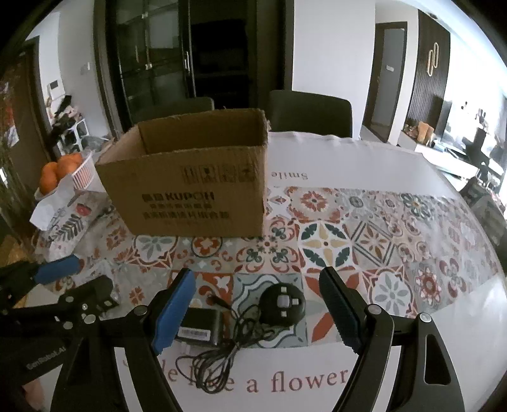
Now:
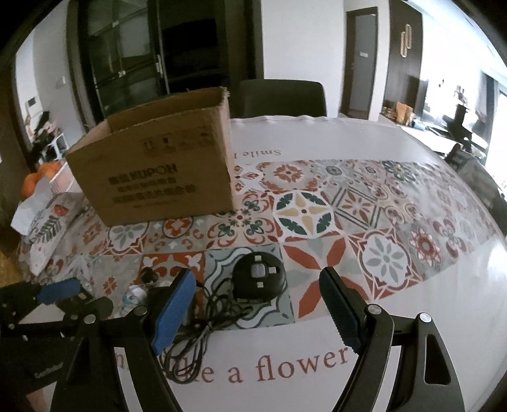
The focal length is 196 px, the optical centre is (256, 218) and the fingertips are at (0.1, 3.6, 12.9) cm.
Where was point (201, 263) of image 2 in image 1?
[229, 286]
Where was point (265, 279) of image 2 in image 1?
[288, 309]
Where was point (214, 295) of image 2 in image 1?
[241, 318]
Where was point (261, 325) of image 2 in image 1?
[279, 346]
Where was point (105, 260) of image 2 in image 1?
[132, 269]
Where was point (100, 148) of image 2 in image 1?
[135, 166]
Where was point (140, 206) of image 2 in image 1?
[170, 223]
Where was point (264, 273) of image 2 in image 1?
[288, 304]
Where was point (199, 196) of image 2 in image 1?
[231, 221]
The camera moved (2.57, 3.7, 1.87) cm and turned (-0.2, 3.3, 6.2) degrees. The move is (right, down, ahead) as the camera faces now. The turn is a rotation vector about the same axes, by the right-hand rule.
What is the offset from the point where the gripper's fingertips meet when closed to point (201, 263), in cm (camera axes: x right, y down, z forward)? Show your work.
Match in image 1: (229, 286)
Lens distortion: too large to triangulate
Depth by eye ≈ 22.0 cm
Right of the camera ≈ -6.5 cm
Down from the camera ≈ 5.3 cm
From the fingertips = (right, down, depth) − fingertips = (-6.5, 5.3, 22.0) − (0.1, 3.6, 12.9) = (-6.6, 1.7, 9.1) cm
Is that point where the fingertips would close? no
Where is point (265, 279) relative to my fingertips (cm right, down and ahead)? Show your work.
Match in image 1: (288, 309)
Lens distortion: too large to triangulate
Depth by eye ≈ 17.7 cm
Right of the camera ≈ 0.8 cm
Down from the camera ≈ 5.7 cm
From the fingertips = (right, down, depth) − fingertips = (0.8, 5.7, 17.7) − (0.1, 3.6, 12.9) = (0.7, 2.1, 4.8) cm
Is that point where the fingertips would close? no
